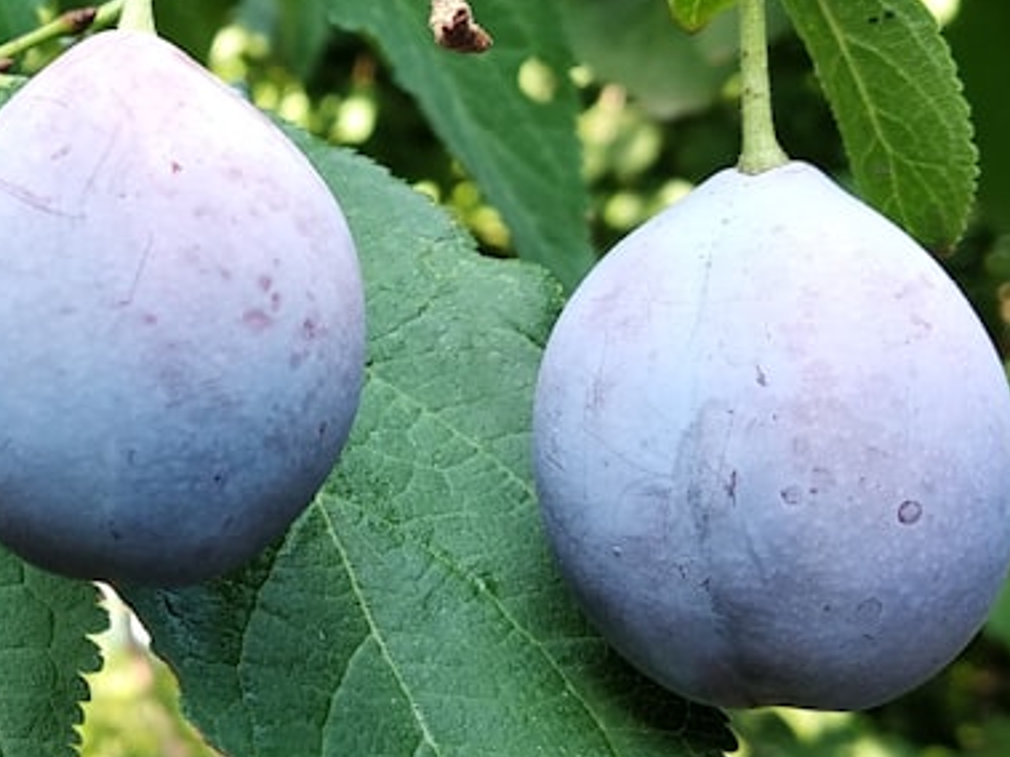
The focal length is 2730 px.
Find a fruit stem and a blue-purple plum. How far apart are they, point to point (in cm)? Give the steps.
Fruit stem: pixel (750, 14), depth ~ 20.6 cm
Blue-purple plum: pixel (137, 323), depth ~ 17.9 cm
Offset across the image ~ 5.2 cm
Depth offset = 20.6 - 17.9 = 2.7 cm
Distance = sqrt(offset across the image**2 + depth offset**2) = sqrt(5.2**2 + 2.7**2) = 5.9 cm
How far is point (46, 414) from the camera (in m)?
0.180
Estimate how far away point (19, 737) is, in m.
0.197
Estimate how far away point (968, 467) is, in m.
0.192
